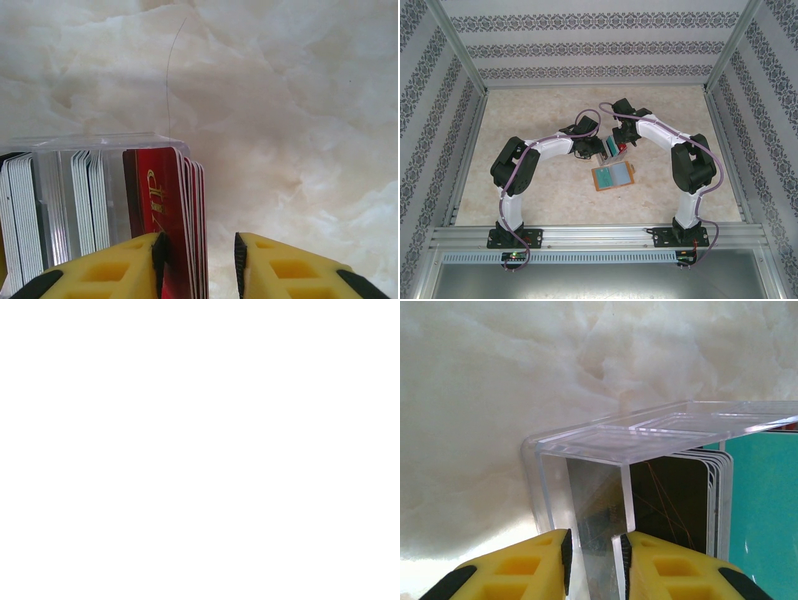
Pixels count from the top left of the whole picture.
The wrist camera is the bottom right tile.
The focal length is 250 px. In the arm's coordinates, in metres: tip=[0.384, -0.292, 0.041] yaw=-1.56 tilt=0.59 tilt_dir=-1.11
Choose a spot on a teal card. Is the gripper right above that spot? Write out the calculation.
Teal card: at (763, 506)
Spot straight below the gripper: (592, 537)
Gap right in the image ≈ 0.052 m
Gap up in the image ≈ 0.015 m
Image right, in the arm's axes = (cos(yaw), sin(yaw)) = (cos(-1.56), sin(-1.56)) = (0.011, -1.000)
Image up, in the arm's axes = (-sin(yaw), cos(yaw)) = (1.000, 0.011)
Move = gap right × image right + gap up × image up = 0.052 × (0.011, -1.000) + 0.015 × (1.000, 0.011) = (0.016, -0.052) m
New position = tip + move = (0.384, -0.292) + (0.016, -0.052) = (0.400, -0.344) m
Distance to move = √(0.016² + (-0.052)²) = 0.054 m
Lined up (within 0.02 m)? 0.054 ≥ 0.02, so no
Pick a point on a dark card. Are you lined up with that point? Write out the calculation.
Dark card: at (674, 494)
Spot straight below the gripper: (592, 537)
Gap right in the image ≈ 0.014 m
Gap up in the image ≈ 0.024 m
Image right, in the arm's axes = (cos(yaw), sin(yaw)) = (cos(-1.56), sin(-1.56)) = (0.011, -1.000)
Image up, in the arm's axes = (-sin(yaw), cos(yaw)) = (1.000, 0.011)
Move = gap right × image right + gap up × image up = 0.014 × (0.011, -1.000) + 0.024 × (1.000, 0.011) = (0.024, -0.014) m
New position = tip + move = (0.384, -0.292) + (0.024, -0.014) = (0.408, -0.306) m
Distance to move = √(0.024² + (-0.014)²) = 0.028 m
Lined up (within 0.02 m)? 0.028 ≥ 0.02, so no
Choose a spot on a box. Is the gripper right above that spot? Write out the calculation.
Box: at (661, 433)
Spot straight below the gripper: (592, 537)
Gap right in the image ≈ 0.029 m
Gap up in the image ≈ 0.040 m
Image right, in the arm's axes = (cos(yaw), sin(yaw)) = (cos(-1.56), sin(-1.56)) = (0.011, -1.000)
Image up, in the arm's axes = (-sin(yaw), cos(yaw)) = (1.000, 0.011)
Move = gap right × image right + gap up × image up = 0.029 × (0.011, -1.000) + 0.040 × (1.000, 0.011) = (0.040, -0.029) m
New position = tip + move = (0.384, -0.292) + (0.040, -0.029) = (0.424, -0.321) m
Distance to move = √(0.040² + (-0.029)²) = 0.049 m
Lined up (within 0.02 m)? 0.049 ≥ 0.02, so no
